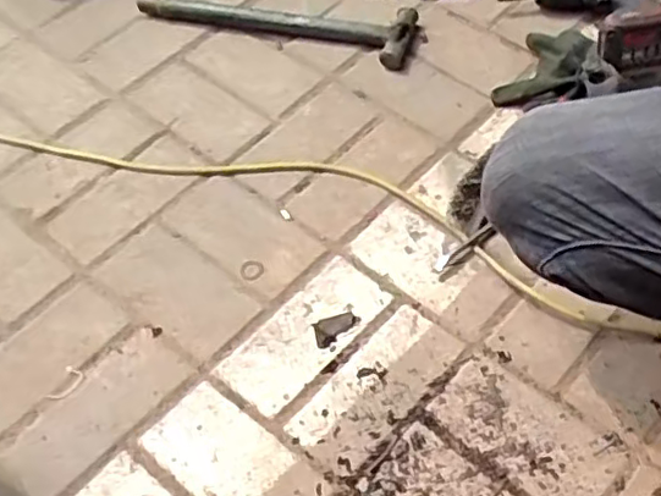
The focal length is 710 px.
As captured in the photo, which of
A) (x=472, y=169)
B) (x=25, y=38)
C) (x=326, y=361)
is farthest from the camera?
(x=25, y=38)

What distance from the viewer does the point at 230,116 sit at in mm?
969

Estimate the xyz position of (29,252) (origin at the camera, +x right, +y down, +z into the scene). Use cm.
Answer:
(-33.5, 1.1, 89.9)

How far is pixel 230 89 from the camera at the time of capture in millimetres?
1004

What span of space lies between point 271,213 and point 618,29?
45.4 centimetres

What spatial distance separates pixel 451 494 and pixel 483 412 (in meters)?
0.088

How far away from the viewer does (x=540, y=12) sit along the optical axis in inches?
37.87

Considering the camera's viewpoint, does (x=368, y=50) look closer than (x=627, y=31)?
No

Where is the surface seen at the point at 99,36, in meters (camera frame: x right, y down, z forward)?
(-0.305, -0.282, 1.106)

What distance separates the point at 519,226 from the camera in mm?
539

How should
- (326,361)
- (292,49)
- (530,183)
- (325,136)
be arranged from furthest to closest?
1. (292,49)
2. (325,136)
3. (326,361)
4. (530,183)

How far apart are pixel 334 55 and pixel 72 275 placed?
431 mm

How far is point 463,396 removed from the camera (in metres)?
0.688

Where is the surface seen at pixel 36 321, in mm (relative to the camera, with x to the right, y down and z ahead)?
(-309, 85, 833)

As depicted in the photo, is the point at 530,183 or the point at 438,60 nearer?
the point at 530,183

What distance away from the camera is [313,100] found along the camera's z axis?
3.185 ft

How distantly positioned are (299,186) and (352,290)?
0.554ft

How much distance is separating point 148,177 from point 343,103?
0.257 meters

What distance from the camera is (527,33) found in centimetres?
95.3

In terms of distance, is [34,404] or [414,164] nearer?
[34,404]

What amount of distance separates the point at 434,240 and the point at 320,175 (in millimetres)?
173

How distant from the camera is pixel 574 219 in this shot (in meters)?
0.501

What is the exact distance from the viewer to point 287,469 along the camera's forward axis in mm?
678
